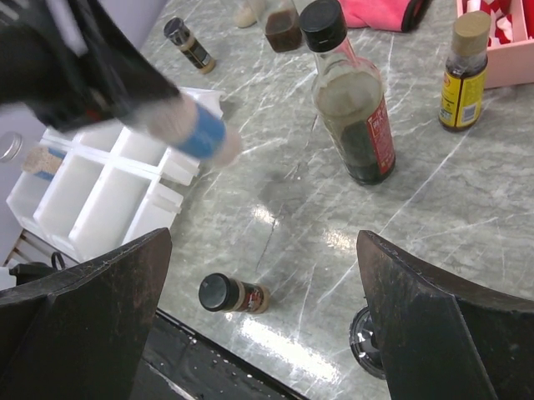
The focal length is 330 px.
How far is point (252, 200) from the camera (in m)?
0.497
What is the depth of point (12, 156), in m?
0.553
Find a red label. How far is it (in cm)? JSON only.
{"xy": [379, 128], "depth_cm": 31.9}
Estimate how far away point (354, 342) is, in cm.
27.4
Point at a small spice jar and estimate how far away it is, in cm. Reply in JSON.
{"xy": [223, 293], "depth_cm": 34.4}
